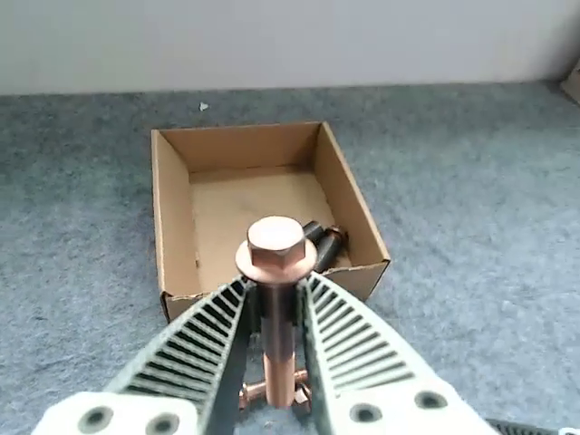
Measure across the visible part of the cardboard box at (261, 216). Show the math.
Real size ≈ 15.2 cm
Edge pixels: (155, 226), (366, 207)
Size in pixels = √((366 − 155)² + (226 − 207)²) = 212 px
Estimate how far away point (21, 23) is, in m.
0.37
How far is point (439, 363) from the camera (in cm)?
29.1
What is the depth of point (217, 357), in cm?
8.9
